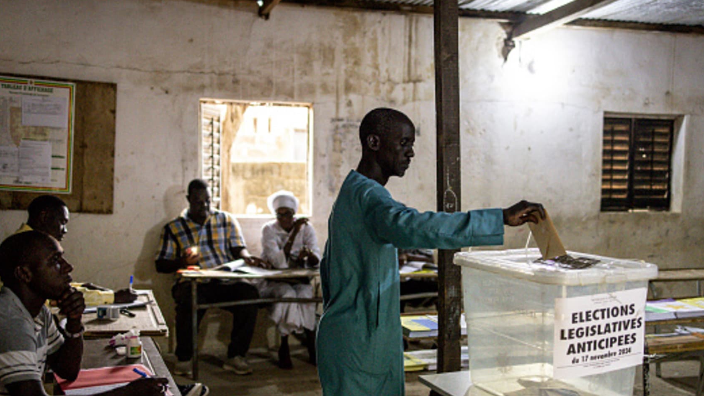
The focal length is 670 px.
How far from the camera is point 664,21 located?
7.40m

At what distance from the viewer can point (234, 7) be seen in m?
6.37

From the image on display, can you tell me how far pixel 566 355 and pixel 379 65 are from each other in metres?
5.29

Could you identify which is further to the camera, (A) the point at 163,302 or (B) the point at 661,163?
(B) the point at 661,163

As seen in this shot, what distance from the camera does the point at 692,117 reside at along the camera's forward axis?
7.75 m

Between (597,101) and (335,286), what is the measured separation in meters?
5.98

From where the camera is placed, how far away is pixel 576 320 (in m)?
1.83

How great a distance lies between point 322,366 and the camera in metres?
2.33

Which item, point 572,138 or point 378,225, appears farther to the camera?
point 572,138

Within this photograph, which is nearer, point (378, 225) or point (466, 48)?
point (378, 225)

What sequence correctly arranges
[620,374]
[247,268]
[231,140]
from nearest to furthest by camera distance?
[620,374] < [247,268] < [231,140]

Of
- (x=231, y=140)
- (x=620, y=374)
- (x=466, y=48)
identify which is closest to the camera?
(x=620, y=374)

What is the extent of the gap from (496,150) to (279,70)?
244 centimetres

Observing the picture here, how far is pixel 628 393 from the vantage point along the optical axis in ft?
6.55

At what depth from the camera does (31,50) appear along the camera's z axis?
19.2 ft

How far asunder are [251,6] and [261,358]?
333 centimetres

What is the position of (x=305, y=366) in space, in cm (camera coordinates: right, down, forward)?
(-42, 151, 601)

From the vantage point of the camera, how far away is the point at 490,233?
199 cm

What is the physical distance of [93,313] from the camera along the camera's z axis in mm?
3851

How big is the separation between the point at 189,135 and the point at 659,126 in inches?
210

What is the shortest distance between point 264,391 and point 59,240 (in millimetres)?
1913

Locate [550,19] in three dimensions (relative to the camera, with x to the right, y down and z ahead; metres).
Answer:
(1.93, -1.74, 6.50)

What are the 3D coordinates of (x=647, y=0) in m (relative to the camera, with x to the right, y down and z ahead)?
(2.86, -1.92, 6.44)
